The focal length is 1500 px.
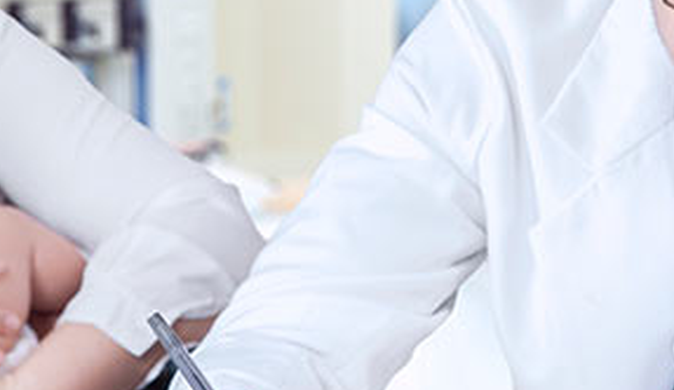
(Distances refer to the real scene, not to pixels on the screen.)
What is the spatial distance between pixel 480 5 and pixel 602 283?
0.83 ft

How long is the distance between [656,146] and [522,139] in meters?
0.11

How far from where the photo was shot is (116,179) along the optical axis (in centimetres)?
135

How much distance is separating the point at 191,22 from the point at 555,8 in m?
2.33

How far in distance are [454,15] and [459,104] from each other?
81 millimetres

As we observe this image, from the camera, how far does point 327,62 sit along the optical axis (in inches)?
150

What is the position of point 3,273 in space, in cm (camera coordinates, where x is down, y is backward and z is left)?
(7, -128, 29)

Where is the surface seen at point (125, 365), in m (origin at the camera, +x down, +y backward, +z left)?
(0.15, -1.30, 0.18)

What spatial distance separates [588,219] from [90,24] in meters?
1.09

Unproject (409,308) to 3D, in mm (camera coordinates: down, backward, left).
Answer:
(91, -1232, -58)

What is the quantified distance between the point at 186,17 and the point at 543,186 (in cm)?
239

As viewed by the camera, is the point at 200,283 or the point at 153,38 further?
the point at 153,38

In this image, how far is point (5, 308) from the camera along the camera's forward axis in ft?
4.21

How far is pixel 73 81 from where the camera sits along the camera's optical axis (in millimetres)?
1363

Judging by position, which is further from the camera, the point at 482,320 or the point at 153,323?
the point at 482,320

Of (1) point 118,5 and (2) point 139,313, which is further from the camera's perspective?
(1) point 118,5

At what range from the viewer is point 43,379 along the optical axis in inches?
49.8

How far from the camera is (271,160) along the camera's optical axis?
9.53ft

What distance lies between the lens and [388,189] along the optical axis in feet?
4.07

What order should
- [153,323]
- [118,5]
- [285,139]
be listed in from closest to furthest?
[153,323] < [118,5] < [285,139]

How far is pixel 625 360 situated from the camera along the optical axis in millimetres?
1251

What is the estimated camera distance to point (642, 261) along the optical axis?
123cm

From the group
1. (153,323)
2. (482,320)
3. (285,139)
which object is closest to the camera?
(153,323)
